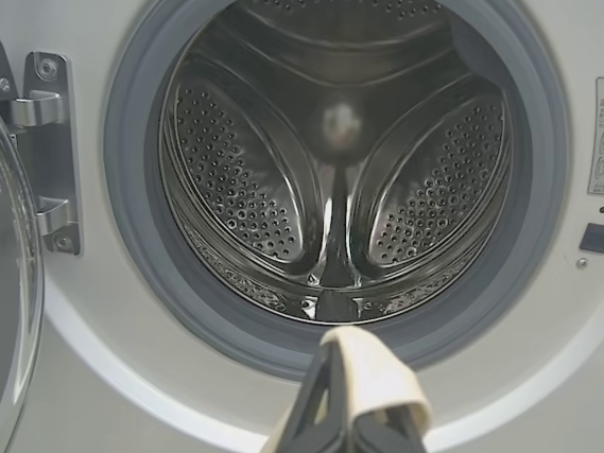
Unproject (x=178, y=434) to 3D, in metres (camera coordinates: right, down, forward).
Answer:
(-0.105, 0.178, 0.437)

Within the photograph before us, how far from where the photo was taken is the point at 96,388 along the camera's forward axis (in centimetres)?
43.0

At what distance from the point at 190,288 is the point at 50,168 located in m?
0.13

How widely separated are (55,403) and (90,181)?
0.630 ft

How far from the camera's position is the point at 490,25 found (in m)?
0.33

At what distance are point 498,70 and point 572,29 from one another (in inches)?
1.93

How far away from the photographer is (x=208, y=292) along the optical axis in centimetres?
42.4

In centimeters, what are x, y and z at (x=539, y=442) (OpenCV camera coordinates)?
(20.9, 18.9, 42.2)

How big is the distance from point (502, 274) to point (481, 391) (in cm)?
11.1

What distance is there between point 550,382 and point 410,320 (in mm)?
127

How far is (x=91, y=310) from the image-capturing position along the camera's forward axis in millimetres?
430

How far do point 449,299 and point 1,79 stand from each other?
1.141 ft

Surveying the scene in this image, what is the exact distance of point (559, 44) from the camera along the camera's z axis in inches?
13.09

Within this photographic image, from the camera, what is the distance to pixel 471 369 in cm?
42.8

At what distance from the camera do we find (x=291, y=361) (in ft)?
1.39

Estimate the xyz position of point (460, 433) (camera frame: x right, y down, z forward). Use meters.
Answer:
(0.140, 0.182, 0.433)

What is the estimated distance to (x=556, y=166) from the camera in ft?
1.19

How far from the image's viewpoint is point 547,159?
1.181 feet
